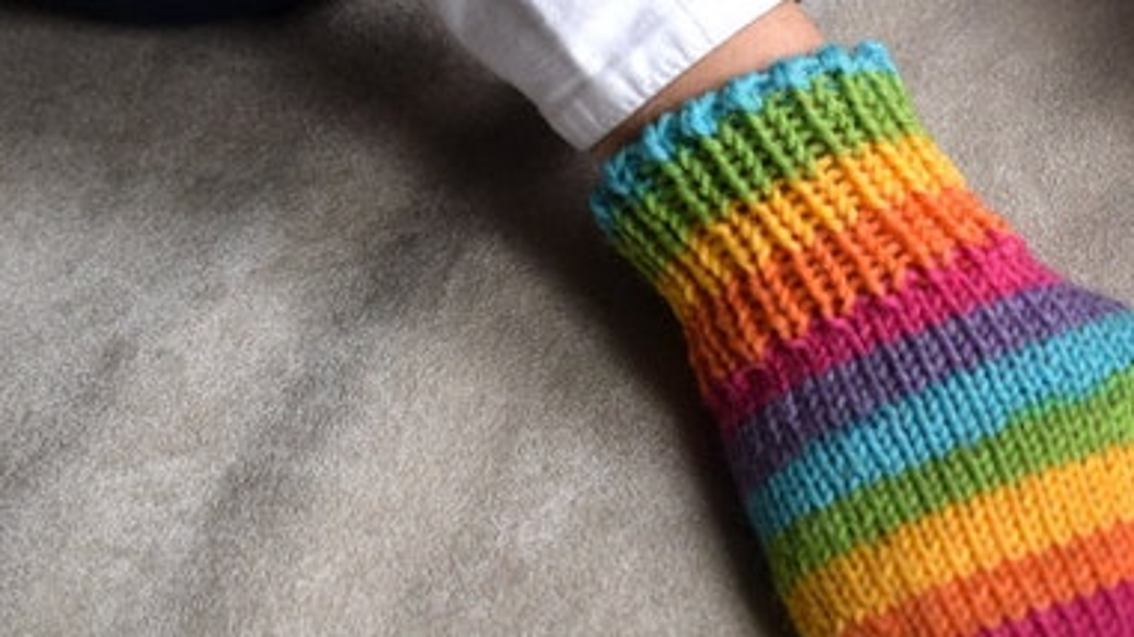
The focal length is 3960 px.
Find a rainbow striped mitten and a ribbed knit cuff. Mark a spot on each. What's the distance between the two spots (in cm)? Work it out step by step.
Rainbow striped mitten: pixel (968, 486), depth ≈ 87.2 cm
Ribbed knit cuff: pixel (787, 203), depth ≈ 90.0 cm
Difference in the image plane ≈ 7.4 cm
Depth difference = 90.0 - 87.2 = 2.8 cm
Total distance = √(difference in the image plane² + depth difference²) = √(7.4² + 2.8²) = 7.9 cm
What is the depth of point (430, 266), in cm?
97.1
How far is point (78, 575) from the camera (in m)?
0.916
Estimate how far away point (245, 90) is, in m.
1.011
